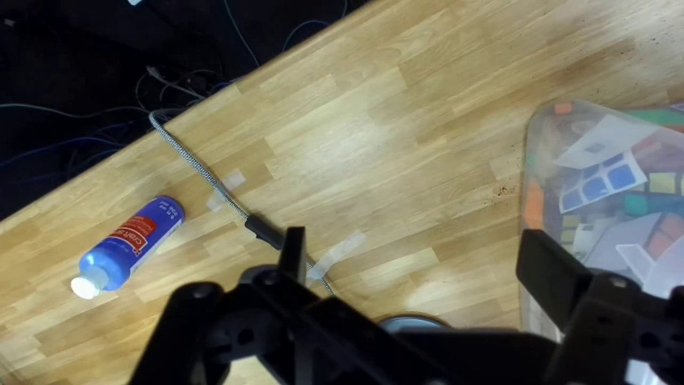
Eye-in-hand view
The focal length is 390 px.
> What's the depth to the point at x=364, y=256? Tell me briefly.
The camera sees the point at x=364, y=256 at a depth of 53.5 cm.
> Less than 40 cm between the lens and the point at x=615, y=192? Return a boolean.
true
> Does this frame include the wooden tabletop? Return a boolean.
true
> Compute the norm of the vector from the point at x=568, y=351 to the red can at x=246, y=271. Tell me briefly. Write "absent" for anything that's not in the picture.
absent
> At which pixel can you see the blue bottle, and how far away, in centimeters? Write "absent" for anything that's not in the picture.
x=133, y=240, 44.3 cm
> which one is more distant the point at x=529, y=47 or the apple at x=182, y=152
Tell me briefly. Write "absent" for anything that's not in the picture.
absent
